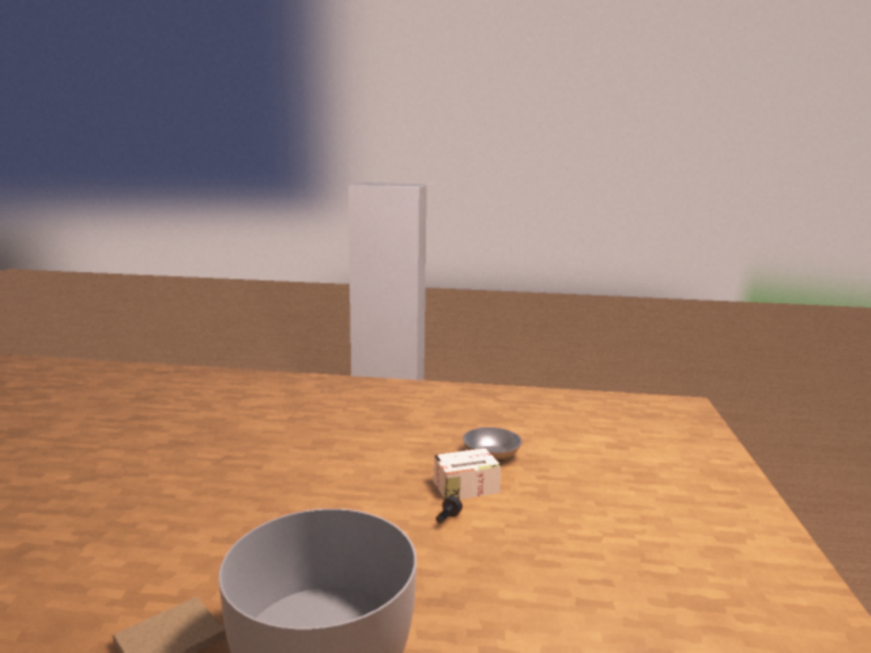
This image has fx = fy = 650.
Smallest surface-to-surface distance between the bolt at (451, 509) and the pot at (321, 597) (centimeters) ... 13.7
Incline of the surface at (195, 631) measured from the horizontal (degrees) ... 0
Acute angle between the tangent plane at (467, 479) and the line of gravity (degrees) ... 0
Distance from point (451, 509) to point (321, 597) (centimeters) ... 19.7
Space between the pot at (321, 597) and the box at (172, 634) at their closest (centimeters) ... 1.6
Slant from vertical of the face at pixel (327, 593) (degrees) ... 88
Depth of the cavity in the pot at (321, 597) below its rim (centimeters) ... 8.0
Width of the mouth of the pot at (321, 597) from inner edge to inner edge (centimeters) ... 15.9
